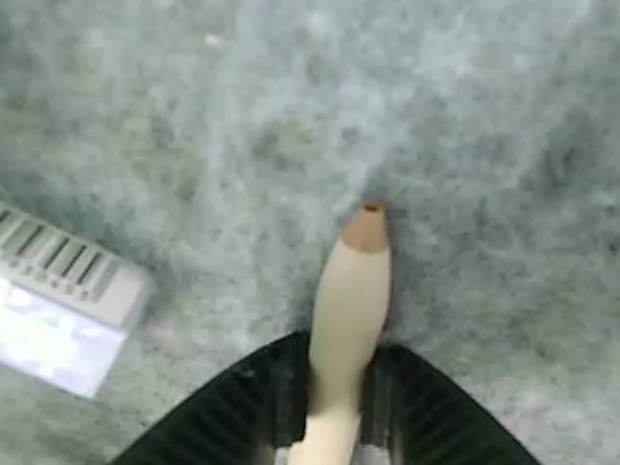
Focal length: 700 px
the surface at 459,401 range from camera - 10.6 centimetres
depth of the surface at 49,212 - 10.9 centimetres
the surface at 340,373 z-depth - 11.2 centimetres
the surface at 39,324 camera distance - 10.4 centimetres
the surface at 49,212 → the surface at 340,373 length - 5.0 centimetres
